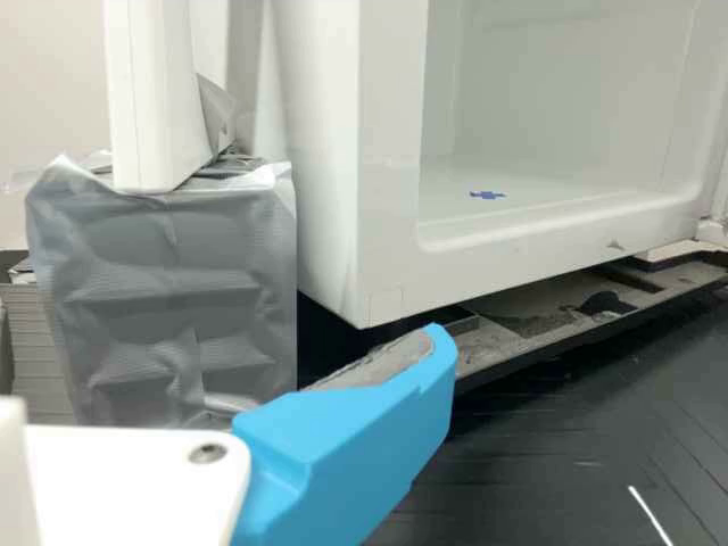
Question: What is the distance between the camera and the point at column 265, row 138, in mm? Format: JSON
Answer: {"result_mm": 272}

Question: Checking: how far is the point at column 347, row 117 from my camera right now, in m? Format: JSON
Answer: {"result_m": 0.204}

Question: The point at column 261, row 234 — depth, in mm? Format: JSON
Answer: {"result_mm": 196}

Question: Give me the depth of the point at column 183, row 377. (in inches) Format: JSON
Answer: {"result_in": 8.3}

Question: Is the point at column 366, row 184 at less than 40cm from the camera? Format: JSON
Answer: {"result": true}

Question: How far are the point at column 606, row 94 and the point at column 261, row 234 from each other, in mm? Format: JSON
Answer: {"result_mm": 326}

